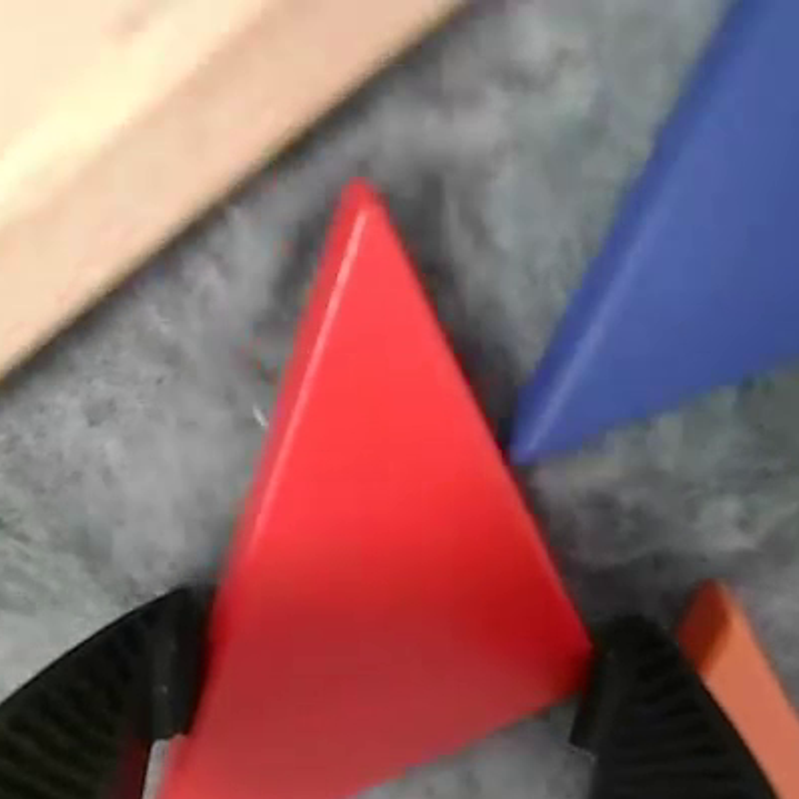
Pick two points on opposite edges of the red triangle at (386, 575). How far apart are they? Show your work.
Real size ≈ 4.3 cm
Endpoints: (237, 531), (584, 635)
Size in the image = sqrt((584 - 237)^2 + (635 - 531)^2) = 362 px
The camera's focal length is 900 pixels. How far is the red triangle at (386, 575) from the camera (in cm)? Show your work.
Distance = focal length * real size / size in the image = 900 * 4.3 / 362 = 10.7 cm
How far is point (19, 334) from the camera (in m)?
0.091
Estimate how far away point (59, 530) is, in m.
0.112
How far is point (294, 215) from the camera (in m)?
0.093
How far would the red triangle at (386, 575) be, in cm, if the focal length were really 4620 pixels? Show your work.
Distance = focal length * real size / size in the image = 4620 * 4.3 / 362 = 54.9 cm
